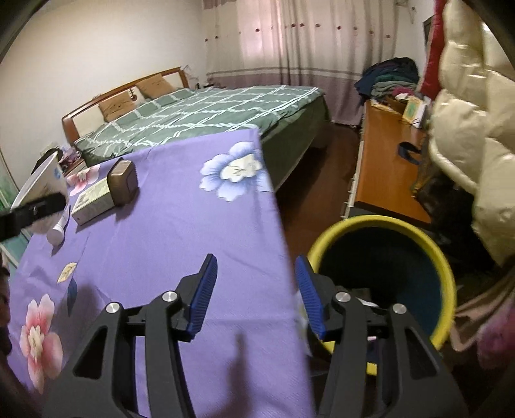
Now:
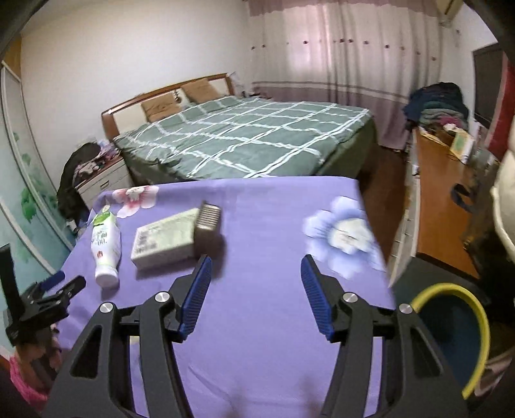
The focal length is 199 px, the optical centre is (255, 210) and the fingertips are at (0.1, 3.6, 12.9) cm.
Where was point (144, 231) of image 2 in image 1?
[83, 194]
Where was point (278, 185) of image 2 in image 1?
[189, 143]
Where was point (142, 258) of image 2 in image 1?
[79, 212]
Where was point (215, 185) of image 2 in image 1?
[140, 153]
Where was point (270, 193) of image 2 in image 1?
[182, 150]
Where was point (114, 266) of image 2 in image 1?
[62, 226]
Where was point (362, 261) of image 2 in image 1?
[246, 185]
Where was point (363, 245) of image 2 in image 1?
[250, 173]
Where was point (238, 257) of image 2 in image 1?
[147, 199]
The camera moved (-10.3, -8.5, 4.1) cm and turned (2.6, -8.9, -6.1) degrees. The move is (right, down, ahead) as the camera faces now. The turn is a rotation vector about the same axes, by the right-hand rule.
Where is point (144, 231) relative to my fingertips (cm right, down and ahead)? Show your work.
In image 1: (83, 194)
Lens distortion: too large to triangulate
Depth by eye ≈ 28.5 cm
Right of the camera ≈ -18.0 cm
Down from the camera ≈ 3.4 cm
From the fingertips = (right, down, depth) − fingertips = (-18.0, 3.4, 28.5) − (0.1, 3.6, 12.9) = (-18.1, -0.2, 15.6) cm
Between the fingers? no
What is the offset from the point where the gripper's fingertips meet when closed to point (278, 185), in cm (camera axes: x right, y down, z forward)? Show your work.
In image 1: (189, 143)
Lens distortion: too large to triangulate
Depth by eye ≈ 35.2 cm
Right of the camera = (x − centre x) × depth ÷ focal length = (278 − 255) × 35.2 ÷ 199 = 4.1 cm
Down from the camera = (y − centre y) × depth ÷ focal length = (185 − 210) × 35.2 ÷ 199 = -4.4 cm
From the fingertips = (right, down, depth) − fingertips = (4.1, -4.4, 35.2) − (0.1, 3.6, 12.9) = (4.0, -8.0, 22.3) cm
Between the fingers? no
